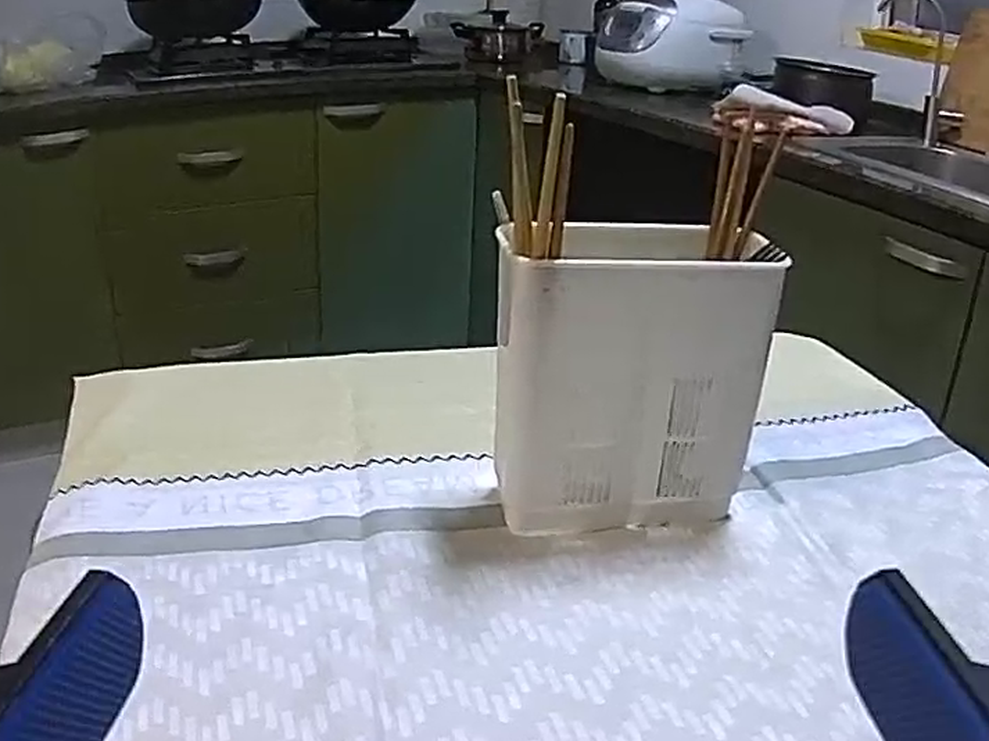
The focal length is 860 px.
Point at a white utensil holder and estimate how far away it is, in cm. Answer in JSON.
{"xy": [635, 348], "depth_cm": 41.6}
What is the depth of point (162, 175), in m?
1.67
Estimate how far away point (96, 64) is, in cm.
178.9
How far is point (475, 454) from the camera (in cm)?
53.6
